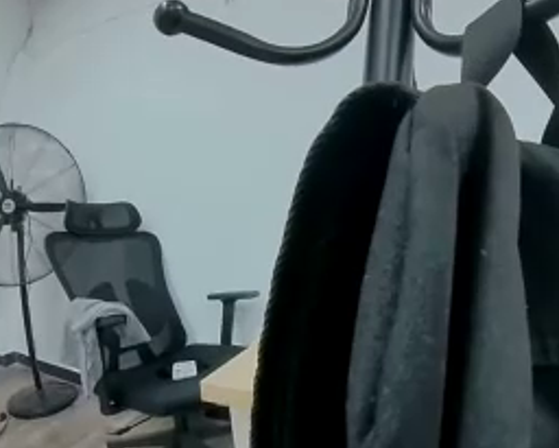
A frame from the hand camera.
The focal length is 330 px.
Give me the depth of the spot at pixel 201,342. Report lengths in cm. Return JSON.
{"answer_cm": 149.3}
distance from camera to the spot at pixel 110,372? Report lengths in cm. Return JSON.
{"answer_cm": 114.9}
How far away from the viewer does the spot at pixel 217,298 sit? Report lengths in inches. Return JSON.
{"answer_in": 53.7}
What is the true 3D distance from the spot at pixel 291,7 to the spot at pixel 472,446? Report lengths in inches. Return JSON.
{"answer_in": 66.9}
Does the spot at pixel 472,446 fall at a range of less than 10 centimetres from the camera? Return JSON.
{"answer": true}
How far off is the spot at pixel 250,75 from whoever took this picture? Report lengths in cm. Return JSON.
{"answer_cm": 146.6}
